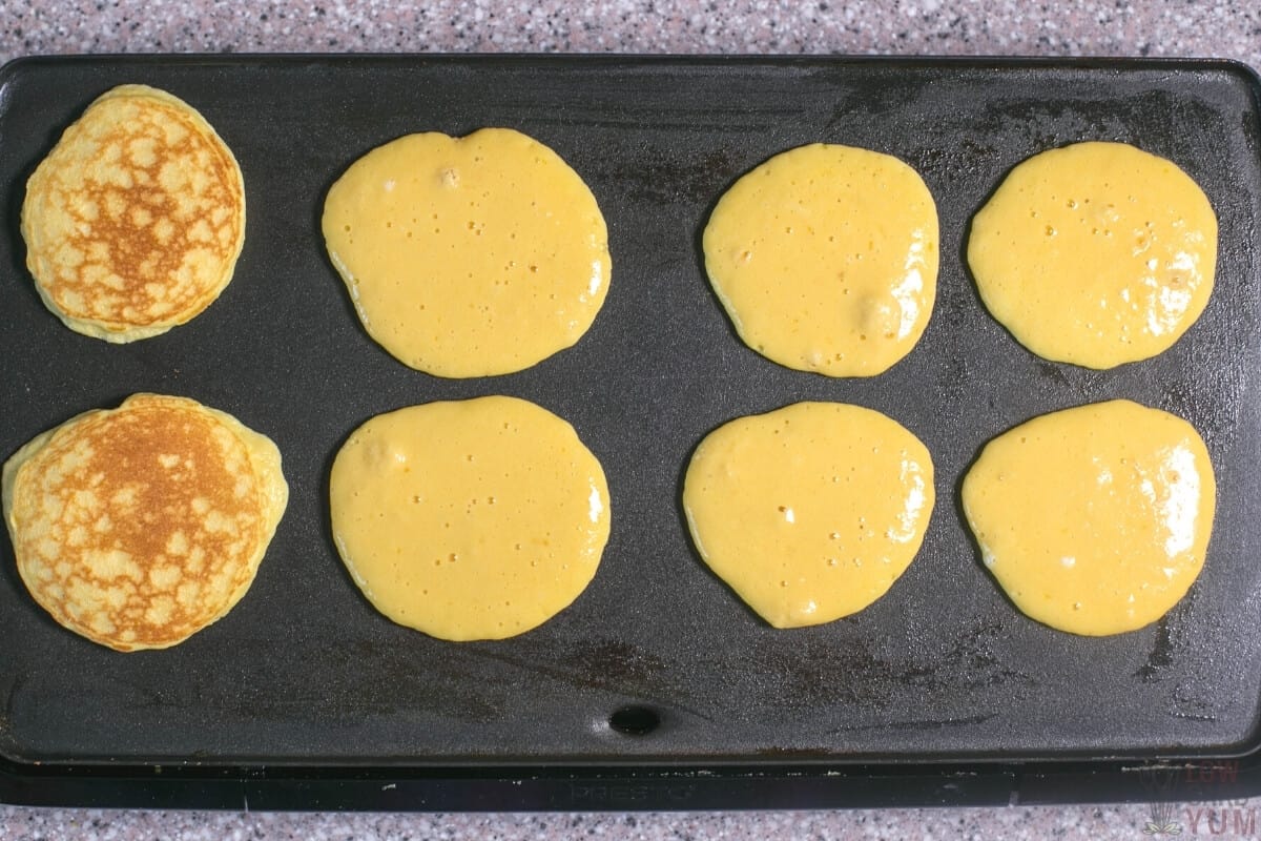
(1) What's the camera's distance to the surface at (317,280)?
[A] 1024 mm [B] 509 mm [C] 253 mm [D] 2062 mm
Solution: [B]
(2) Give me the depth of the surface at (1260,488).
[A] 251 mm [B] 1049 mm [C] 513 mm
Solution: [C]
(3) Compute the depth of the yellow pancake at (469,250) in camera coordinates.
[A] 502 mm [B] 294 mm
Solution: [A]
